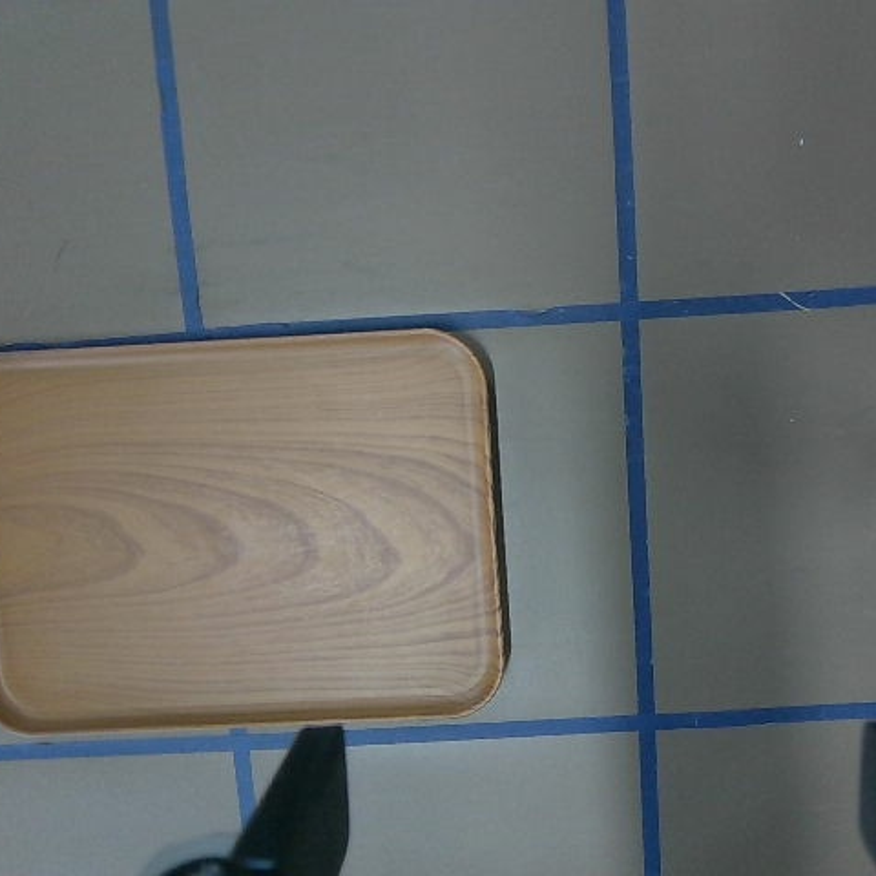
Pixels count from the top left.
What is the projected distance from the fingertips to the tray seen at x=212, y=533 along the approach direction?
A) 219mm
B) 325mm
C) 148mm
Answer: B
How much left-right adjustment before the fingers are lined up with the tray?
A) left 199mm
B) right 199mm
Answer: A
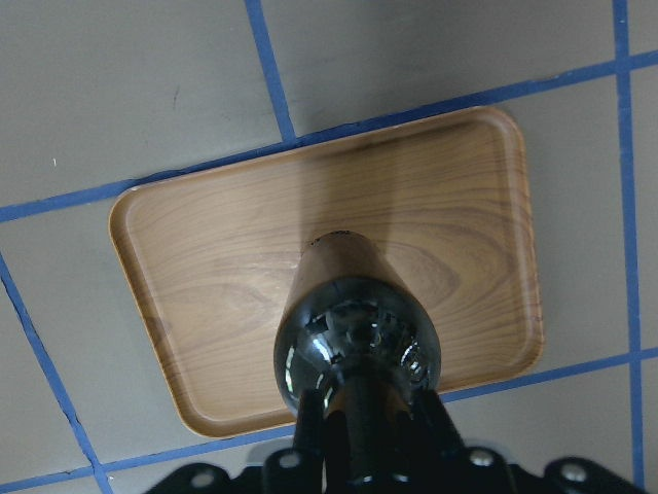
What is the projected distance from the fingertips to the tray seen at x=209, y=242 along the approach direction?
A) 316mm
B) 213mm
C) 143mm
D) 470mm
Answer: B
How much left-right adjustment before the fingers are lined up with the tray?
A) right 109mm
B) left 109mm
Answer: B
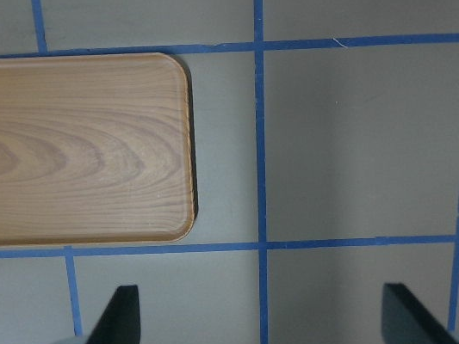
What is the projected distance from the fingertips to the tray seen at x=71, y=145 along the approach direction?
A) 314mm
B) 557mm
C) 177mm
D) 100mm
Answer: A
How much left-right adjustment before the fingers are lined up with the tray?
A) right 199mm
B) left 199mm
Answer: B
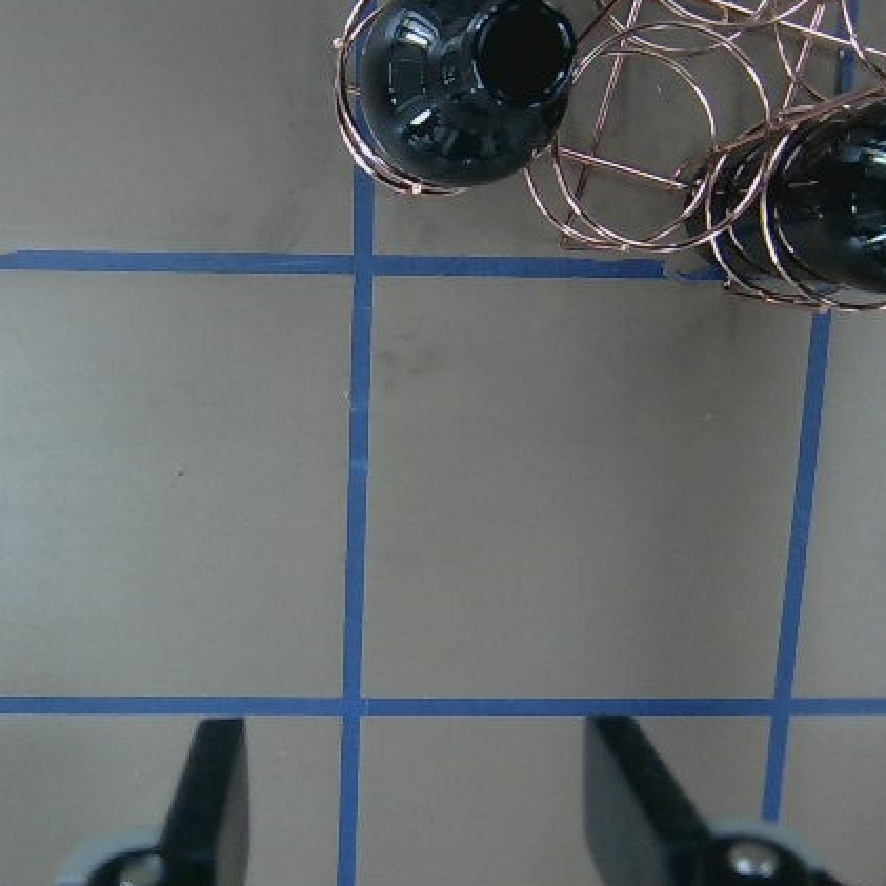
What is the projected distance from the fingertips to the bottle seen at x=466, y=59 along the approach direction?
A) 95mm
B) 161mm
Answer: A
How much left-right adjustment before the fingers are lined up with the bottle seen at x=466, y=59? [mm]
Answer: Right 19mm.
